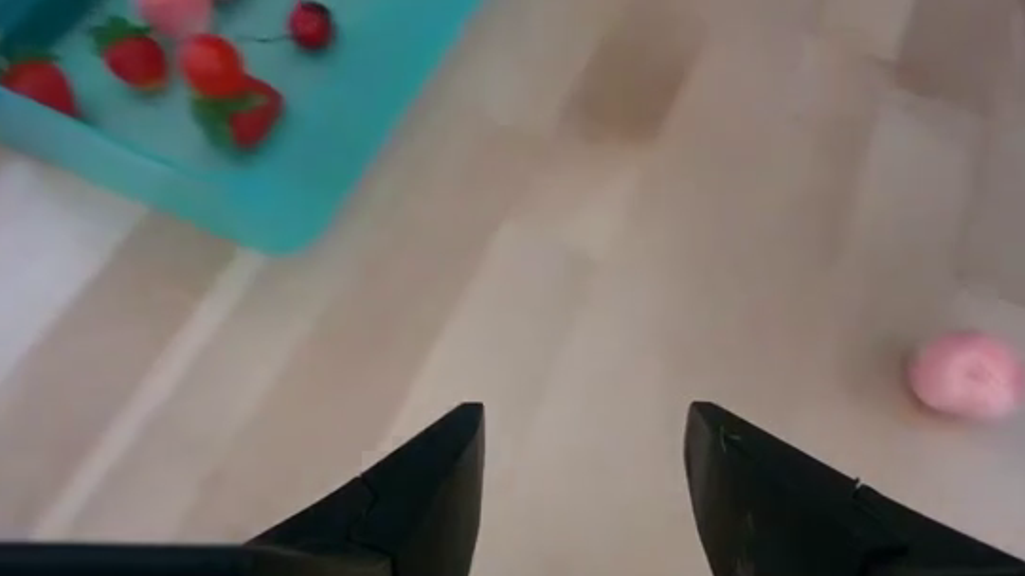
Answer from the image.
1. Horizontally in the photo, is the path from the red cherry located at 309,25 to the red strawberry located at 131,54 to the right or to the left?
Left.
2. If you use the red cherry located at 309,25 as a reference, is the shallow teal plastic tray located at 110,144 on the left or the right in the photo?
Left.
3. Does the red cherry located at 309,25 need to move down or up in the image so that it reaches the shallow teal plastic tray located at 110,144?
Down.
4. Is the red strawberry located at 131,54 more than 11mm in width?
Yep.
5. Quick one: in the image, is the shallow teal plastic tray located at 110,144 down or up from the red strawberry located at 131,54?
Down.
